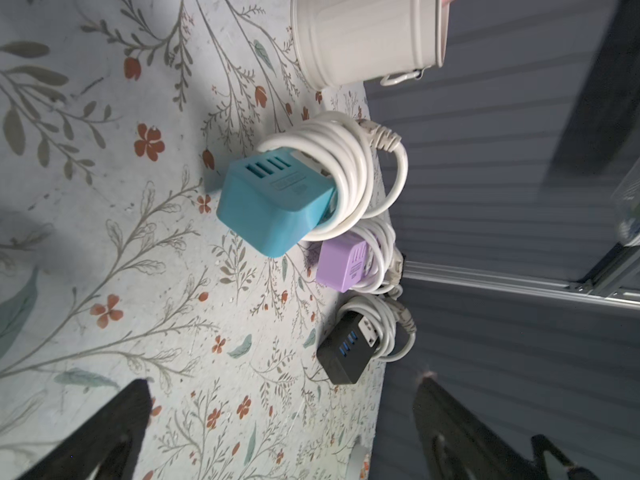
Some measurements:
### How far is it from the fingertips to the black power strip @ (349,345)? Report lengths in mm. Leave out the unit.
255

### How far is the smooth teal power strip @ (277,194) from where the fingertips are? Report lengths in mm. Leave out the unit.
88

### For alignment with the purple power strip @ (346,249), is a left correction of the hand required? True or false?
False

### How far should I advance the hand so its fingertips are level with the purple power strip @ (346,249)? Report lengths in mm. Leave out the unit.
162

